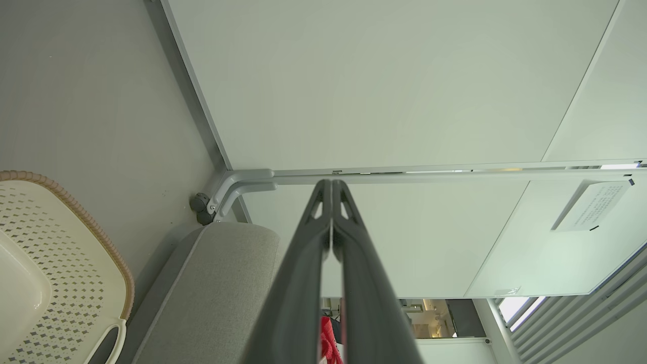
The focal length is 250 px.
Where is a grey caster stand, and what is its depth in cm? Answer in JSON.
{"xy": [236, 183], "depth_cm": 98.5}
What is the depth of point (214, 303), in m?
0.530
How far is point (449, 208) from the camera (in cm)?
103.1
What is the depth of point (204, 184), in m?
0.905
